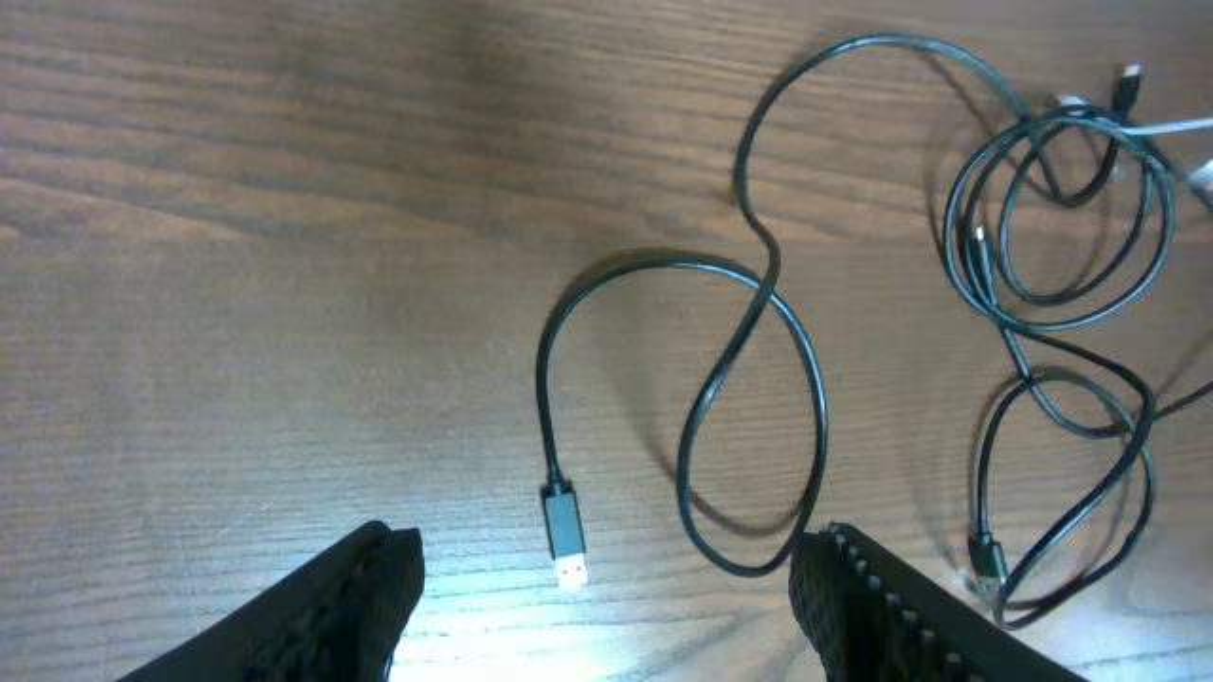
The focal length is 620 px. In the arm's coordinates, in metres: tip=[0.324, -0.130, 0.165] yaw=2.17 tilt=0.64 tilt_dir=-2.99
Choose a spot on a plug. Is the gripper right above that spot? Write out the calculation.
Plug: pixel (565, 538)
Spot straight below the gripper: (483, 464)
Error right in the picture ≈ 0.035 m
Error up in the picture ≈ -0.032 m
Picture right, in the arm's axes = (cos(yaw), sin(yaw)) = (cos(2.17), sin(2.17)) = (-0.564, 0.826)
Picture up, in the arm's axes = (-sin(yaw), cos(yaw)) = (-0.826, -0.564)
Move = error right × picture right + error up × picture up = 0.035 × (-0.564, 0.826) + (-0.032) × (-0.826, -0.564) = (0.007, 0.047) m
Goal = tip + move = (0.324, -0.130) + (0.007, 0.047) = (0.331, -0.083) m
Distance to move = √(0.007² + 0.047²) = 0.048 m
Lined up (within 0.02 m)? 0.048 ≥ 0.02, so no
